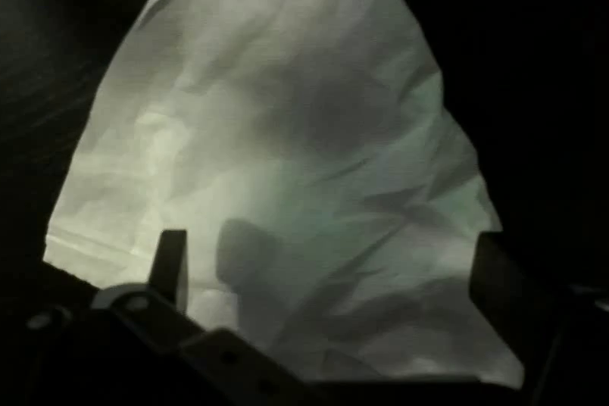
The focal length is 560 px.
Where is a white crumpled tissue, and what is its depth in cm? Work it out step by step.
Position in the image: (279, 140)
Opposite edges: (78, 143), (476, 155)
Span in pixels = √((476 - 78)² + (155 - 143)²) = 398 px
True span ≈ 12.6 cm
Depth = focal length · true span / span in pixels = 560 · 12.6 / 398 = 17.7 cm
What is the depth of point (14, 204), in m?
0.202
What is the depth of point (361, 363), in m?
0.197
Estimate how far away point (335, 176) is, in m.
0.174
